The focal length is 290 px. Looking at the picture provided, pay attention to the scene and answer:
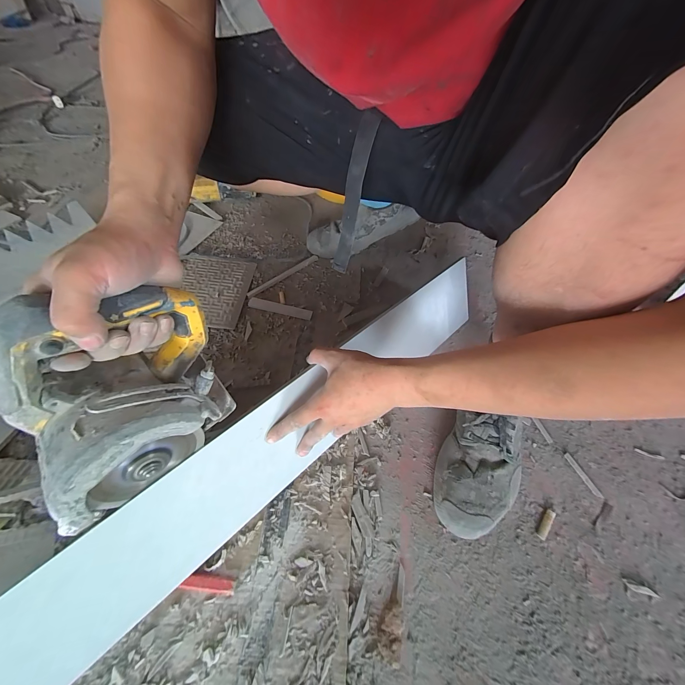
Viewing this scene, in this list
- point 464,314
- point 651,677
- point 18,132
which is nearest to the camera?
point 651,677

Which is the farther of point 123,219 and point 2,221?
point 2,221

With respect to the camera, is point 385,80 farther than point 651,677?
No

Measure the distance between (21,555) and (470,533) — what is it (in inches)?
20.60

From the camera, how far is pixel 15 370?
0.630ft

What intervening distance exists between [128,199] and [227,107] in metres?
0.235

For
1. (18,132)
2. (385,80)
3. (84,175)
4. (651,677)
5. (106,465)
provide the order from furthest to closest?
(18,132) → (84,175) → (651,677) → (106,465) → (385,80)

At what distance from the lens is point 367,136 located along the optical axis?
0.345 metres

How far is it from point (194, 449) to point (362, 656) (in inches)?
11.26

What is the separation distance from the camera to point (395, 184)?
0.429 metres

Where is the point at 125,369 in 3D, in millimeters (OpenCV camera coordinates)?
(-194, 24, 258)

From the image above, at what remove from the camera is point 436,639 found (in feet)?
1.044

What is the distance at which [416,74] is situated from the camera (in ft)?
0.492

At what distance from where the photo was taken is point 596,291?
0.192 meters

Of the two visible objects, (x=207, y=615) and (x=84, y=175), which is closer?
(x=207, y=615)

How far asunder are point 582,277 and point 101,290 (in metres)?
0.325

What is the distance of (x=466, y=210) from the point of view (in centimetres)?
22.8

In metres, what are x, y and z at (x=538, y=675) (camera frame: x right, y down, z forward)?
(0.207, 0.352, 0.305)

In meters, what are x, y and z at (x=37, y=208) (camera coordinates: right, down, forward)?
(-0.762, -0.335, 0.722)

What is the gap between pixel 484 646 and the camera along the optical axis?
0.315 metres

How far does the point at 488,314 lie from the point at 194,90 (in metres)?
0.558

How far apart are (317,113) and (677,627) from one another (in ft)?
2.382

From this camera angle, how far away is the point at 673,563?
35.1cm
